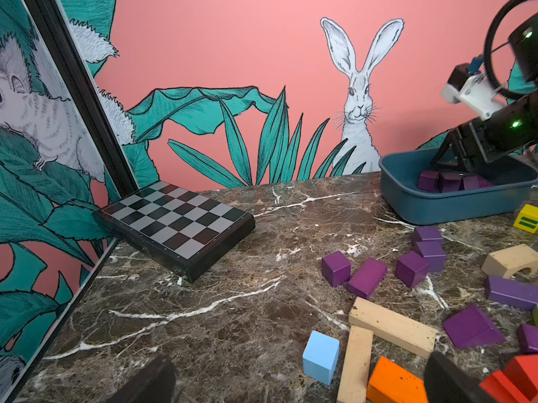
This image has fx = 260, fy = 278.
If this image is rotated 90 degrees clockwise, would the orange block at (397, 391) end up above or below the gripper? below
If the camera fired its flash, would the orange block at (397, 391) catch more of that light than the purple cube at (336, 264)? yes
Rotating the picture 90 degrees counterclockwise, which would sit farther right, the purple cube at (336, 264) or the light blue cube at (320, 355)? the light blue cube
